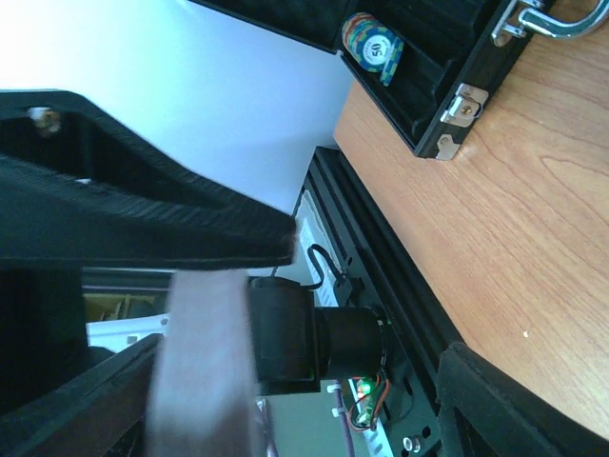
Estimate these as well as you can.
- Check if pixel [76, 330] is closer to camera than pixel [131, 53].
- yes
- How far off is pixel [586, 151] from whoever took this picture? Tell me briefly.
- It's about 0.192 m away.
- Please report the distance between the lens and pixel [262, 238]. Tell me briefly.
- Close to 0.071 m.
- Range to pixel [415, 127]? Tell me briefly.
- Pixel [415, 127] sits about 0.265 m away.
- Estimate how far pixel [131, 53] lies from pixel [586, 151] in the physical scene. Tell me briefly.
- Looks like 0.444 m.
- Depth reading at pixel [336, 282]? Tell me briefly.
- About 0.424 m from the camera.
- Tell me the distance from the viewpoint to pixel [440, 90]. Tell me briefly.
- Pixel [440, 90] sits about 0.245 m away.
